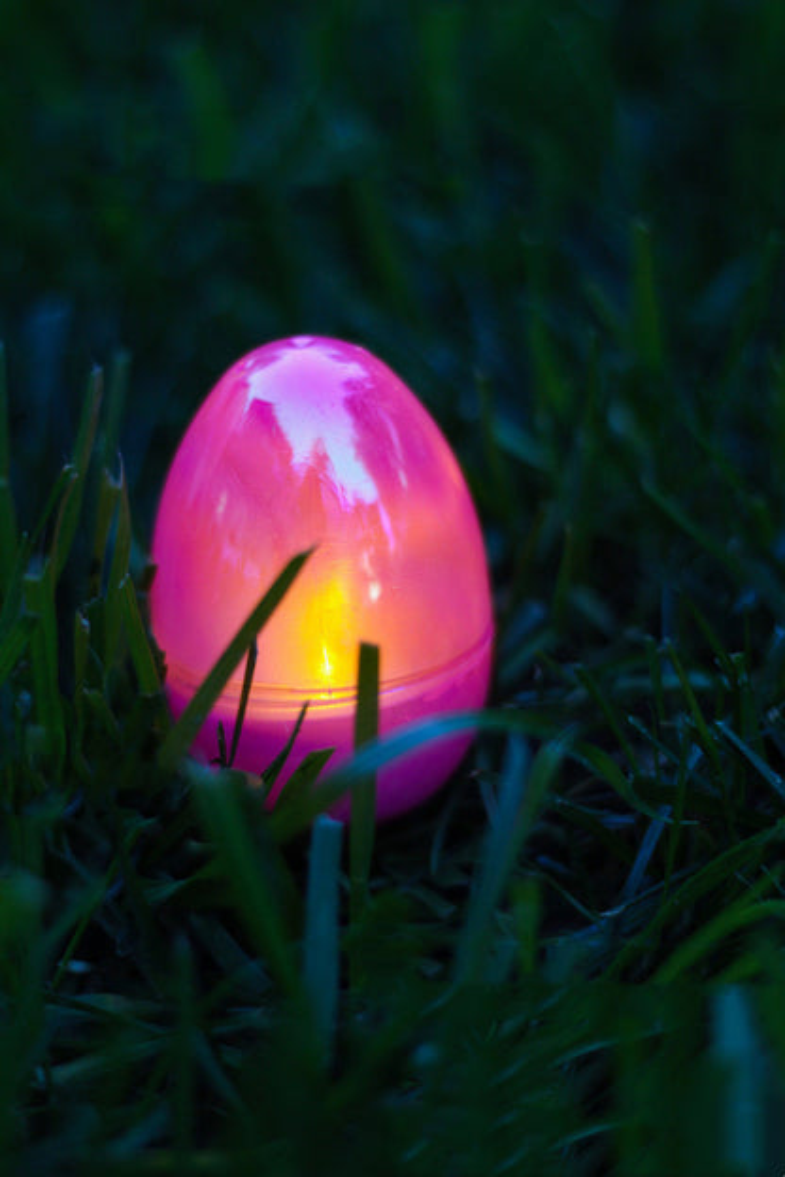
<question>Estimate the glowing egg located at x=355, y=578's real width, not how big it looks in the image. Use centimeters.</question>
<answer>4.4</answer>
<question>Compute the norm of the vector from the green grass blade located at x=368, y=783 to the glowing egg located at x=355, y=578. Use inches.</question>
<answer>1.1</answer>
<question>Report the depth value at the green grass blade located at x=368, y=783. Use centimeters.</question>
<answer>23.7</answer>
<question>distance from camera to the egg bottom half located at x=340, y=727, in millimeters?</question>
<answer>253</answer>
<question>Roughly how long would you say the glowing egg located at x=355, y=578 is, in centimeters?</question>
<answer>6.4</answer>
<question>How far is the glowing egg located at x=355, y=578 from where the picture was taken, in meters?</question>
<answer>0.250</answer>
